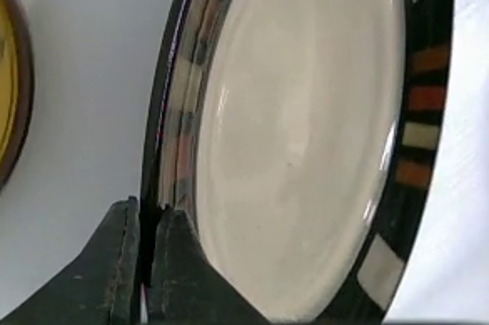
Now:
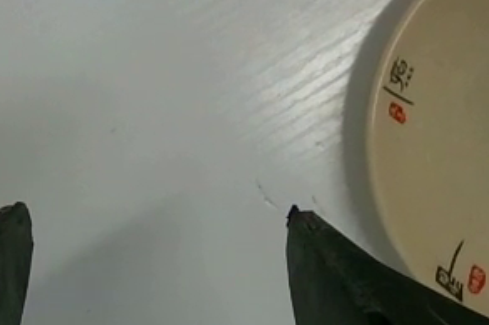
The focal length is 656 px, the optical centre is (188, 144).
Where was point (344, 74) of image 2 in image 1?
out of view
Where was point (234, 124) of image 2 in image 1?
out of view
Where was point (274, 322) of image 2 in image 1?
out of view
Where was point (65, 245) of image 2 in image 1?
out of view
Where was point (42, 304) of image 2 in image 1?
out of view
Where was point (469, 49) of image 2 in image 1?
out of view
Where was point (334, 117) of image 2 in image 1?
out of view
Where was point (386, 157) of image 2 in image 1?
out of view
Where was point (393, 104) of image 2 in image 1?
out of view
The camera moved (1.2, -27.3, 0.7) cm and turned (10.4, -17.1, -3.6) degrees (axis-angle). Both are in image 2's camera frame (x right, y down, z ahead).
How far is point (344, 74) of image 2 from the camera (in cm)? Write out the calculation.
Same point in image 1: out of view, so can't triangulate
Estimated depth ≈ 24.1 cm
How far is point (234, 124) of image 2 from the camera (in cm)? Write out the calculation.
Same point in image 1: out of view, so can't triangulate
Estimated depth ≈ 24.1 cm
